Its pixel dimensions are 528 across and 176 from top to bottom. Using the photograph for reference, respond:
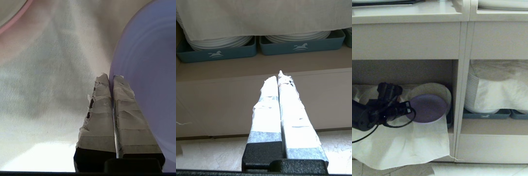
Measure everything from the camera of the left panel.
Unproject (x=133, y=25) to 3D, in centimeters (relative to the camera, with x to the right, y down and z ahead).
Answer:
(4.7, -6.2, 15.6)

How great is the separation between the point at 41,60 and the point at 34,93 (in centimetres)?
3.4

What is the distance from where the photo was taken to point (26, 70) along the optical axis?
15.5 centimetres

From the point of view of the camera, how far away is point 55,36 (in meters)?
0.156

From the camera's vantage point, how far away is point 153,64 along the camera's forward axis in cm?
17.1

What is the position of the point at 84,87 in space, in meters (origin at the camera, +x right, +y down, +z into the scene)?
(-0.002, -0.001, 0.167)

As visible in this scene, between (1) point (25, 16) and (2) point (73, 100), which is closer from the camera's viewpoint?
(1) point (25, 16)

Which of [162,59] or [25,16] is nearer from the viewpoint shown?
[25,16]

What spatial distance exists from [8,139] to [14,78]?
0.076 metres

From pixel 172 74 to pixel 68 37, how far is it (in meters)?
0.122

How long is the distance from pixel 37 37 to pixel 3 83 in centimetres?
5.4

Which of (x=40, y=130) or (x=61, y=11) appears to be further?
(x=40, y=130)

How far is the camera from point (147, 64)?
0.169 meters

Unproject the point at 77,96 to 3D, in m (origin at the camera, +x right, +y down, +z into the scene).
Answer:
(-0.011, 0.009, 0.169)

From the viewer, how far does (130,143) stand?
0.244ft

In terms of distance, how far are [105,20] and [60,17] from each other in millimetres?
43

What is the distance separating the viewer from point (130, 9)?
159 mm

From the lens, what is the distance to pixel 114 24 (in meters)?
0.156

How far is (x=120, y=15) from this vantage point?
15.7cm

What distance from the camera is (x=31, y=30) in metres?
0.148

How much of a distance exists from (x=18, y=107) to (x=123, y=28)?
0.439 feet
